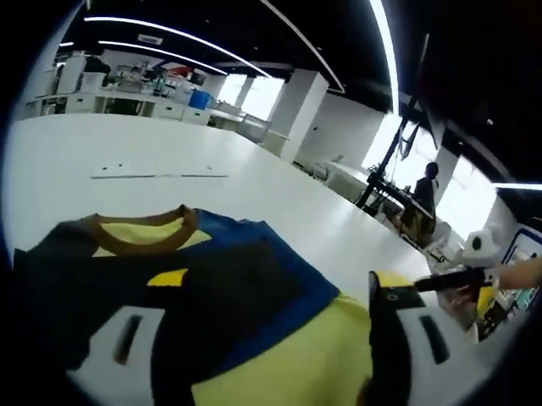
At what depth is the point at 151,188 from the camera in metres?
0.220

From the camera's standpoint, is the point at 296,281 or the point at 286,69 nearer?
the point at 296,281

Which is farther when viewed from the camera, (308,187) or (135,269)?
(308,187)

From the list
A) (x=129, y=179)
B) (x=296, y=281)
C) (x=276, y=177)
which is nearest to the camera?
(x=296, y=281)

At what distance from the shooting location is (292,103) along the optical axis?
4056mm

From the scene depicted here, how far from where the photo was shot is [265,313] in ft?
0.437

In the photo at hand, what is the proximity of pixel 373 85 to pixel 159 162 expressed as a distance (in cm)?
457.6

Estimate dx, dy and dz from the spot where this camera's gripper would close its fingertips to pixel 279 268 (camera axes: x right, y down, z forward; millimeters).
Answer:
(3, 31, 68)

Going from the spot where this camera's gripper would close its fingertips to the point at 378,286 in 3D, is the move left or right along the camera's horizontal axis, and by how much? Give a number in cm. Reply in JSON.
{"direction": "right", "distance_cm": 5.9}

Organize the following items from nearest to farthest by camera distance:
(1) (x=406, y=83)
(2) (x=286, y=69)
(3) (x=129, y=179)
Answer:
(3) (x=129, y=179), (1) (x=406, y=83), (2) (x=286, y=69)

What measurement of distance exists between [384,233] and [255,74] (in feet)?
21.991

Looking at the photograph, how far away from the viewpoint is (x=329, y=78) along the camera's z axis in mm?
3824

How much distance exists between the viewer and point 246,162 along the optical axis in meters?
0.537

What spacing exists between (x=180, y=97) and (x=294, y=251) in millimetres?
2989

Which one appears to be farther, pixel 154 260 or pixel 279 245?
pixel 279 245

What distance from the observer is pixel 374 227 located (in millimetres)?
519

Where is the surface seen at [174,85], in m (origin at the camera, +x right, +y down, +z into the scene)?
(-3.312, -3.562, 4.132)

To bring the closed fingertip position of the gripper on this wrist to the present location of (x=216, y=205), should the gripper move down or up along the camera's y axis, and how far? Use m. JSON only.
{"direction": "up", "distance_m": 0.039}

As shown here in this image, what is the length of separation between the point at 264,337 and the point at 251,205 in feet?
0.751

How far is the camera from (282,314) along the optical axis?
0.454 feet

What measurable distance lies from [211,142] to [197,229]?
49.7 cm

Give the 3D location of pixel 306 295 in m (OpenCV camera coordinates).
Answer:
(0.030, 0.104, 0.168)

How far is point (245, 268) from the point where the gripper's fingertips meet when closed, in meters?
0.063

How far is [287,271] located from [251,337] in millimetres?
94

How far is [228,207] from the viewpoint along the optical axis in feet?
0.901

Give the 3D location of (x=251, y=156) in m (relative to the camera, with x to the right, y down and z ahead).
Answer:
(-0.103, -0.155, 0.649)

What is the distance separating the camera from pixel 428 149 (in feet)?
10.689
